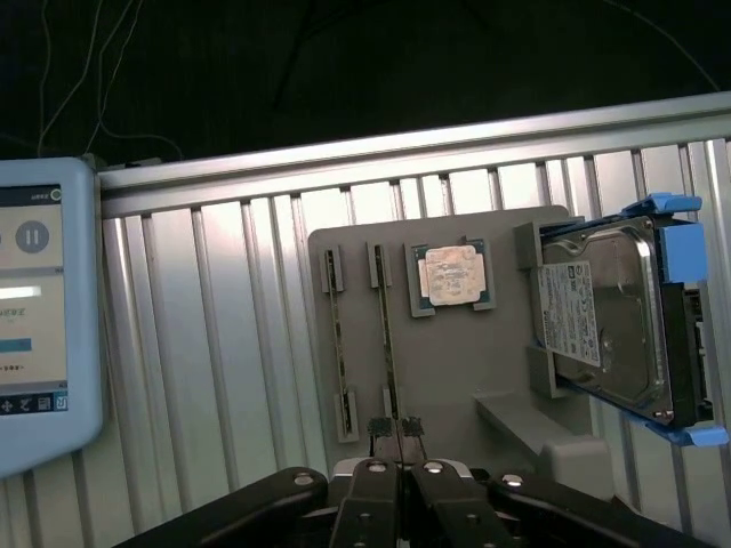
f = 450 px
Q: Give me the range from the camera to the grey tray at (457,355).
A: Somewhere near 13.8 in.
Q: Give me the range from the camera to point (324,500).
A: Somewhere near 3.9 in.
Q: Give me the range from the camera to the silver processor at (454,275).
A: Somewhere near 13.3 in.
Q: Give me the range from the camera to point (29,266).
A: Somewhere near 12.7 in.
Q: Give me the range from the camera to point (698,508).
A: Somewhere near 14.2 in.
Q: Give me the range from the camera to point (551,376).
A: Somewhere near 12.4 in.
